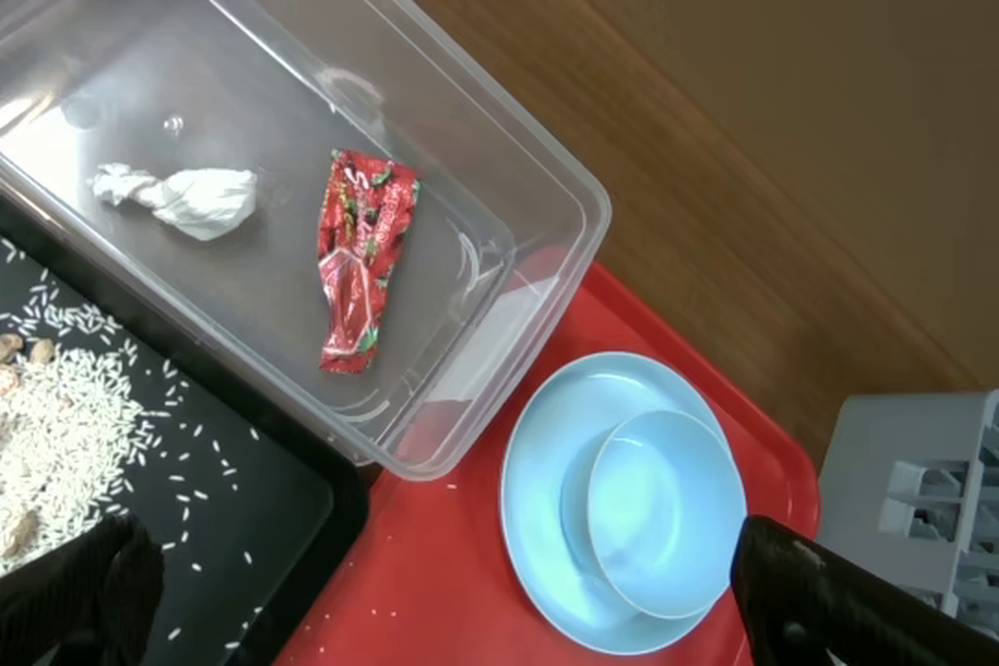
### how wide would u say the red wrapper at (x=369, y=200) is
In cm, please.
Around 4.2 cm across.

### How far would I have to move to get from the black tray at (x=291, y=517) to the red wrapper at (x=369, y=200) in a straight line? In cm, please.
The distance is about 18.6 cm.

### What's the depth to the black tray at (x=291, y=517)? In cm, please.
About 31.9 cm from the camera.

